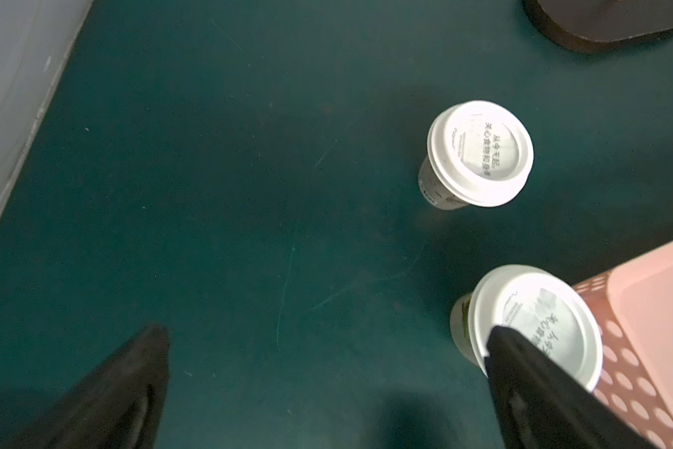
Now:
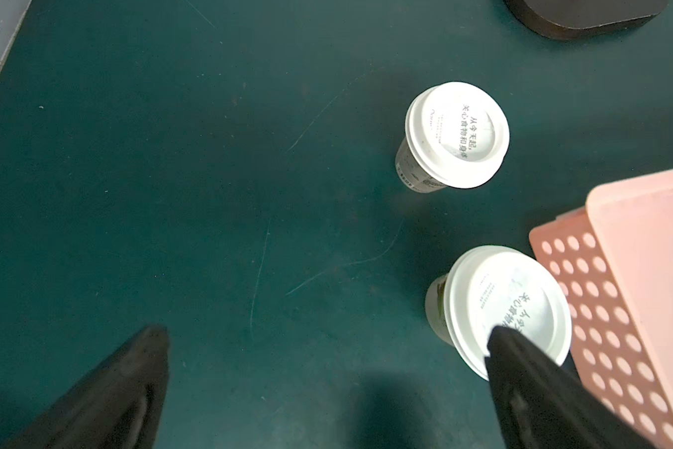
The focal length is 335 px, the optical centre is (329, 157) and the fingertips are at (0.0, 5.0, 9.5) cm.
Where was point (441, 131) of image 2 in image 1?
[464, 149]
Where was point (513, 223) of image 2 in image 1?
[539, 243]
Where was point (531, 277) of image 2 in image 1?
[560, 298]
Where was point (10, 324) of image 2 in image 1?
[55, 331]
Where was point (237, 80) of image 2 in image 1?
[264, 100]
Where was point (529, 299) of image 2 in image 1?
[558, 321]
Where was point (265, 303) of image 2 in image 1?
[291, 317]
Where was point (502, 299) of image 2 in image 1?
[529, 319]
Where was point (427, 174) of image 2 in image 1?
[449, 192]
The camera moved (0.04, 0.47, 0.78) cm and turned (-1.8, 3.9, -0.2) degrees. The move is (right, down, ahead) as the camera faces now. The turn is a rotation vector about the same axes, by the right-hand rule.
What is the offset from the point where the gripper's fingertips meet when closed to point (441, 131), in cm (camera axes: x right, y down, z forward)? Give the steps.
Same point in image 1: (464, 149)
Lens distortion: small
Without the rotation = (464, 149) rotated by (1.8, -3.9, 0.2) degrees = (438, 139)
Shift in y = 139 - 131 = 8 px, too small to triangulate
Depth ≈ 24.0 cm
Right of the camera ≈ 8.1 cm
Down from the camera ≈ -1.7 cm
From the fingertips = (right, down, depth) - fingertips = (8.1, -1.7, 24.0) - (0.0, 5.0, 9.5) = (8.1, -6.7, 14.5) cm
Would closing now pinch that exact spot? no
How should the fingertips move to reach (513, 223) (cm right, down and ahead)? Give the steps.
Same point in image 1: (539, 243)
Lens distortion: small
Without the rotation = (539, 243) rotated by (1.8, -3.9, 0.2) degrees = (507, 229)
Shift in x = 507 - 513 = -6 px, too small to triangulate
Depth ≈ 29.3 cm
Right of the camera ≈ 16.2 cm
Down from the camera ≈ 5.4 cm
From the fingertips = (right, down, depth) - fingertips = (16.2, 5.4, 29.3) - (0.0, 5.0, 9.5) = (16.2, 0.4, 19.8) cm
Would closing now pinch that exact spot? no
